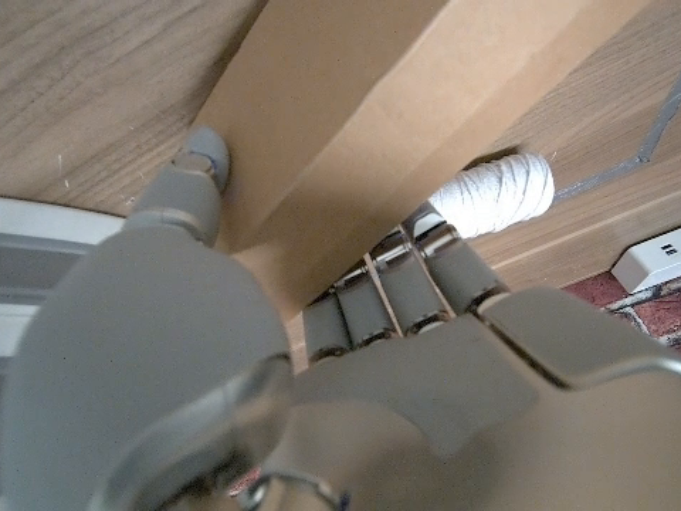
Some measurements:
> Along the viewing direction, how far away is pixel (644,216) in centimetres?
42.3
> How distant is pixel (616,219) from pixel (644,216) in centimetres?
4.9
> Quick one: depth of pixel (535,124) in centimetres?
25.9
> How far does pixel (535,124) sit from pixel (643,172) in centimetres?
19.0
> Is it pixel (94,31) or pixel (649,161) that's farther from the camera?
pixel (649,161)
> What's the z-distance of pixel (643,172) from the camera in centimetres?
34.7
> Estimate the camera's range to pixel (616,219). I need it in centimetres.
41.0
